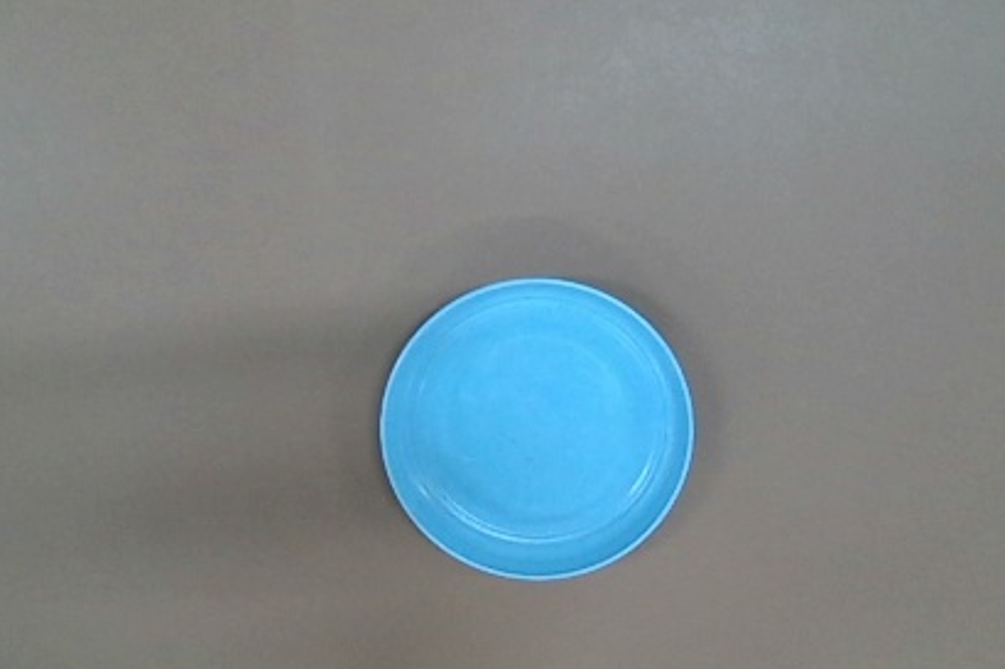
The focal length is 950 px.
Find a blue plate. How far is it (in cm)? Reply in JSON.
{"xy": [540, 432], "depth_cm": 61.9}
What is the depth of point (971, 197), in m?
0.582
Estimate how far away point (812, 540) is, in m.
0.633
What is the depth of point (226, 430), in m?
0.637
